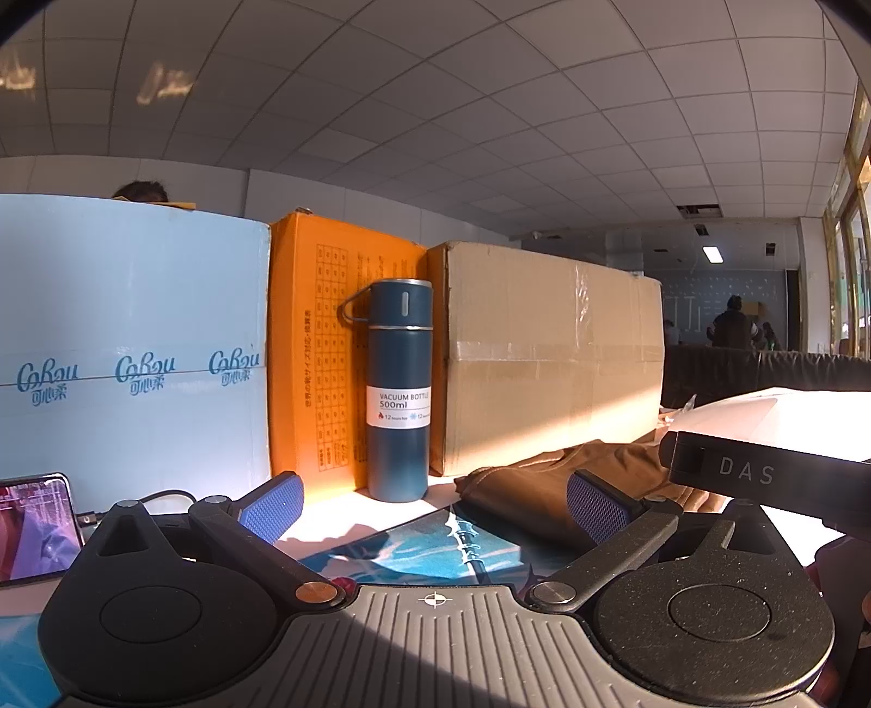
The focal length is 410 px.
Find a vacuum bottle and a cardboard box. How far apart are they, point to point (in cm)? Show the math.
Vacuum bottle: at (400, 303), depth ~ 37.6 cm
Cardboard box: at (549, 352), depth ~ 51.3 cm
Gap across the image ~ 18.2 cm
Depth gap = 51.3 - 37.6 = 13.7 cm
Distance = sqrt(gap across the image**2 + depth gap**2) = sqrt(18.2**2 + 13.7**2) = 22.8 cm
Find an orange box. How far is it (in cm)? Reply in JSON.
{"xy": [321, 259], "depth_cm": 37.6}
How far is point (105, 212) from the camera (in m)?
0.214
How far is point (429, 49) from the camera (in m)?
1.861
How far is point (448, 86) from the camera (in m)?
2.286
